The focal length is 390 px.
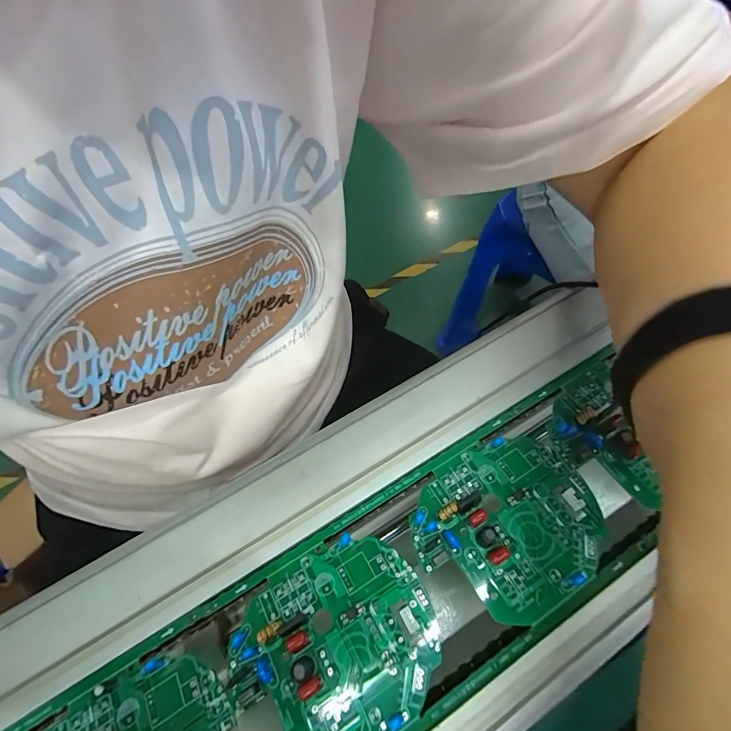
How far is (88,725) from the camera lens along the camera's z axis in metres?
0.18

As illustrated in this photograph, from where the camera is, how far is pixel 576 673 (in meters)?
0.17

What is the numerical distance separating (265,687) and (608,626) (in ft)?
0.53

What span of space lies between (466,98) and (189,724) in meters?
0.32

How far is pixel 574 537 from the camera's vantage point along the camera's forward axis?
0.20 m

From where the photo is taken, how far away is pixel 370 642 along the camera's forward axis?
187 millimetres

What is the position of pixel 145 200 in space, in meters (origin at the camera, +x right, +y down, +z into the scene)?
(-0.097, -0.073, 0.172)

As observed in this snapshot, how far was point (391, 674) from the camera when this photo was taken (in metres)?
0.18

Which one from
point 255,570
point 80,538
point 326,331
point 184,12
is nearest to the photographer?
point 184,12

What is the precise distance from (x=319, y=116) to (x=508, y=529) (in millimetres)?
221

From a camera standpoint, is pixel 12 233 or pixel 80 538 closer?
pixel 12 233

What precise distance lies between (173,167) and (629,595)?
10.95 inches

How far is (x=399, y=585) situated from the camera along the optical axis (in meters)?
0.20

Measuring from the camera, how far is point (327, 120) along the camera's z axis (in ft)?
0.57

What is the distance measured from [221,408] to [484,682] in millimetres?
213

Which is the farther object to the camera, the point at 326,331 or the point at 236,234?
the point at 326,331

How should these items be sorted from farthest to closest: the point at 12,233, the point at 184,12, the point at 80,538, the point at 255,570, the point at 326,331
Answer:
1. the point at 80,538
2. the point at 326,331
3. the point at 255,570
4. the point at 12,233
5. the point at 184,12

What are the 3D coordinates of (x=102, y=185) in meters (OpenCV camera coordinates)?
(-0.109, -0.075, 0.162)

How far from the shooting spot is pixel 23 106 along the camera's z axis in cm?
14.5

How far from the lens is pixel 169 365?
8.66 inches

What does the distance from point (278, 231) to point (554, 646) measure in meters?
0.25

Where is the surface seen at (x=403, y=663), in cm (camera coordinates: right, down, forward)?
(1.8, 13.8, 18.2)

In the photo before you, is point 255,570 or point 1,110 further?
point 255,570
